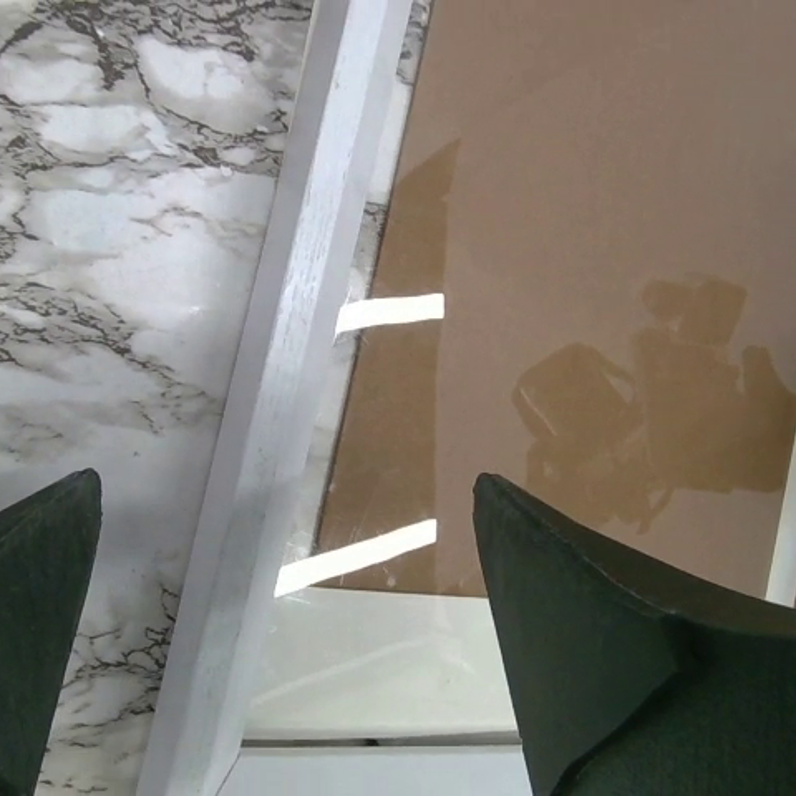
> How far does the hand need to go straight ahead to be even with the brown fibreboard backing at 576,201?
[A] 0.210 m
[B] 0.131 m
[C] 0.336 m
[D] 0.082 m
[B]
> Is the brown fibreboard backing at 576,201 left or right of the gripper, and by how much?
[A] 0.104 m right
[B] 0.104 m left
[A]
